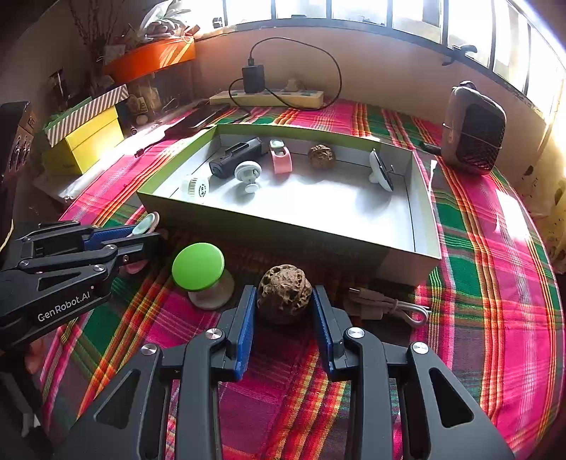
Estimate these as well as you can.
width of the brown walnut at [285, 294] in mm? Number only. 28
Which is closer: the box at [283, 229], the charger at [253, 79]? box
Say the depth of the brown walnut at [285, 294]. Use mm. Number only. 105
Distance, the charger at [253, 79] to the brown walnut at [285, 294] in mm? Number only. 470
